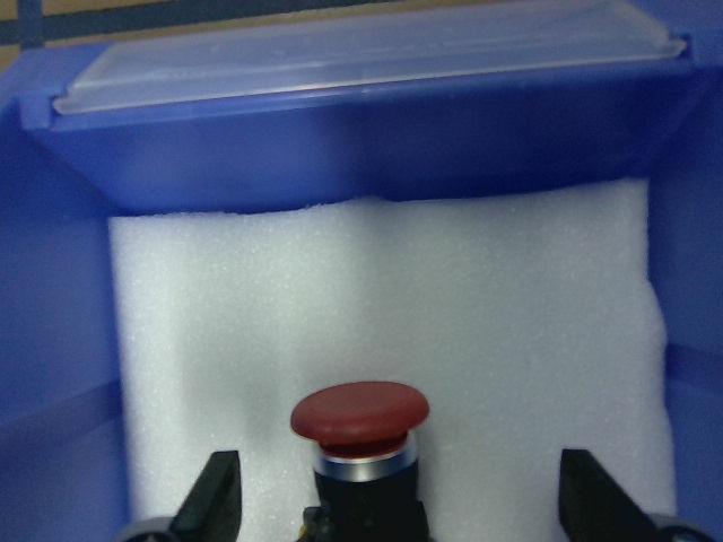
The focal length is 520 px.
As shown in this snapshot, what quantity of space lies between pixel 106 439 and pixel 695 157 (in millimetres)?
187

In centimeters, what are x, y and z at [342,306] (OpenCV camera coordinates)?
(-0.7, 1.1, 16.7)

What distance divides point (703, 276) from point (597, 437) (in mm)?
59

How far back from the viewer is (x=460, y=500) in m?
0.166

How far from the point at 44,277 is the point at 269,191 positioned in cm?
6.6

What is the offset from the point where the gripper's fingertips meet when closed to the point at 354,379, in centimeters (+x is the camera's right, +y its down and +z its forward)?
(-1.6, -2.3, 0.7)

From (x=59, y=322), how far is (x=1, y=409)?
1.13 inches

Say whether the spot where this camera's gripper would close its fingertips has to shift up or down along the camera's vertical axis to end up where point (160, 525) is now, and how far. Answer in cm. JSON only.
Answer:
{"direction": "down", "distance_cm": 2.2}

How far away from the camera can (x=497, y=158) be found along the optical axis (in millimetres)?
154

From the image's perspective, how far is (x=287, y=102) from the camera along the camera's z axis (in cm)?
13.1

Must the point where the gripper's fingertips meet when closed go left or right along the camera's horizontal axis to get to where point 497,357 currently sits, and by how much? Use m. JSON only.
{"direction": "right", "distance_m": 0.030}

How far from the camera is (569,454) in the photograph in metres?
0.140

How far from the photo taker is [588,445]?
164 mm

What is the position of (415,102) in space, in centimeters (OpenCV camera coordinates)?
(1.3, -4.3, 13.2)

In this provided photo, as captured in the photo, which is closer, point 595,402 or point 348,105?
point 348,105

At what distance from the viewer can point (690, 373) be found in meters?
0.149

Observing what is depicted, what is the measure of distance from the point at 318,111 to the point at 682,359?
4.94 inches

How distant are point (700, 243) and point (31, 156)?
0.178 meters

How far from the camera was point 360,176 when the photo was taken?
0.159m

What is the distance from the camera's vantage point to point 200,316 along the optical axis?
0.552ft

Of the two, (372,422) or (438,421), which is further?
(438,421)

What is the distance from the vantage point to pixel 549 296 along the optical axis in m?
0.164

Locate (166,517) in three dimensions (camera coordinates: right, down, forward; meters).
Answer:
(-0.060, 0.074, 0.159)

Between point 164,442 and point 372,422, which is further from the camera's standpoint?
point 164,442

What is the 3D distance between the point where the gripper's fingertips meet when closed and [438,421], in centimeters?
1.6
